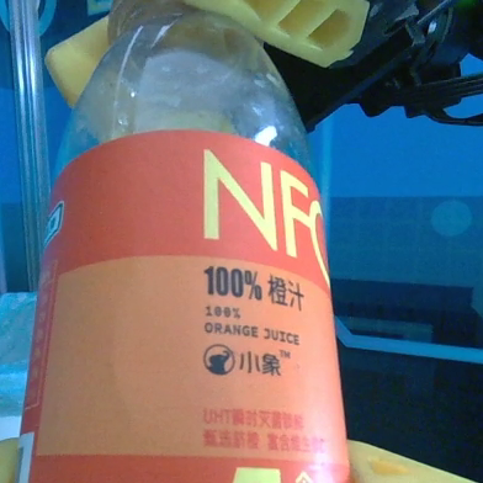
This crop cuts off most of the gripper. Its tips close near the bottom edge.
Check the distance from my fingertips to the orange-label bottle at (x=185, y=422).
From the end effector fingertips to the orange-label bottle it is 3.2 cm.
